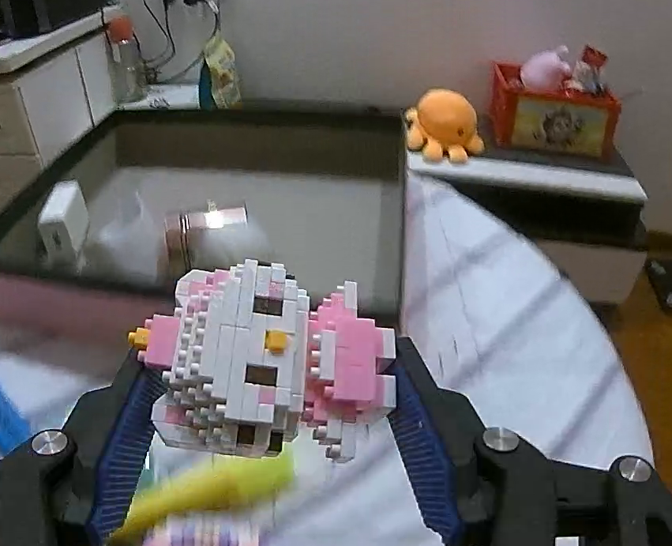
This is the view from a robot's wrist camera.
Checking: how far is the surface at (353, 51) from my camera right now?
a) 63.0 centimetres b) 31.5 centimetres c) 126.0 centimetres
c)
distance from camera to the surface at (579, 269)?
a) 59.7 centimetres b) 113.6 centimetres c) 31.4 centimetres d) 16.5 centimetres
b)
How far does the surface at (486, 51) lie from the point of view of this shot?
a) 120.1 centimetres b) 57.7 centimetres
a)
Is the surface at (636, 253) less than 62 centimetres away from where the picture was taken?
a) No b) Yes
a)
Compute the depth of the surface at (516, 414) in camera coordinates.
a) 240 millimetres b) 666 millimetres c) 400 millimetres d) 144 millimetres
a)
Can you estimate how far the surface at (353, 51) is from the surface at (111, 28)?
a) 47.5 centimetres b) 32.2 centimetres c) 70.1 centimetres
c)
